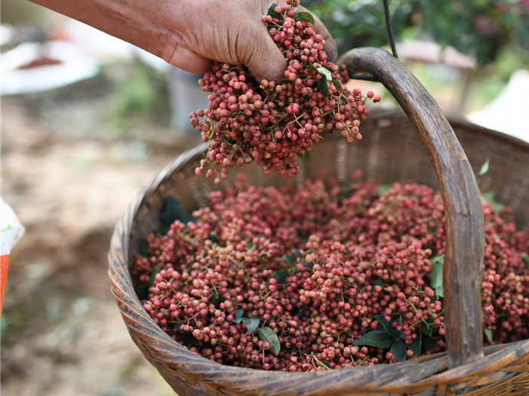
The green leaf at column 438, row 275 appears at a camera distance of 17.6 inches.
The basket handle at column 451, row 194 appears at a camera distance of 13.9 inches.
Pixel column 165, row 213 appears at a camera distance of 21.1 inches.
Pixel column 268, row 114 appears at a camera distance of 15.5 inches.
Pixel column 190, row 198 appears at a camera distance of 22.5 inches.
